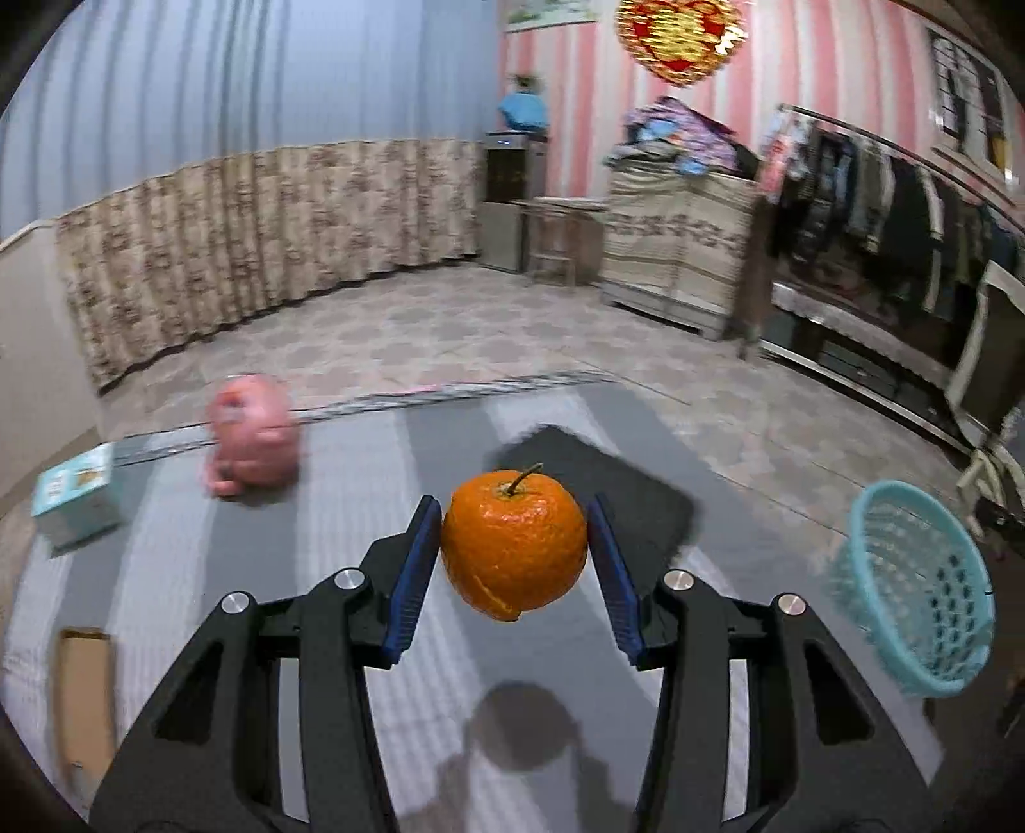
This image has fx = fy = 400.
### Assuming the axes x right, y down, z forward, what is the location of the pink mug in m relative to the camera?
-0.193, 0.022, 0.250

